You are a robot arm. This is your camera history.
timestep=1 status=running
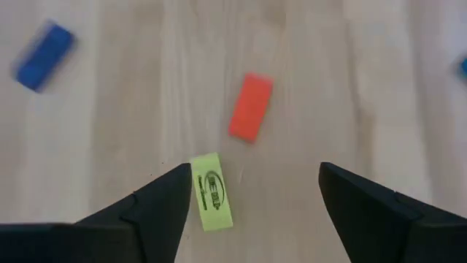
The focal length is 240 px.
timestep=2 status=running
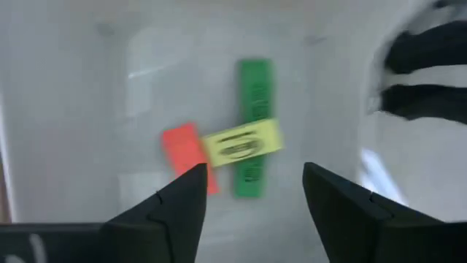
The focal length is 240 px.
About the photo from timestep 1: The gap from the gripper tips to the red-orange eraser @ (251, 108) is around 3 inches.
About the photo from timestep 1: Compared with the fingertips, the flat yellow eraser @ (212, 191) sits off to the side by 1 inch to the left.
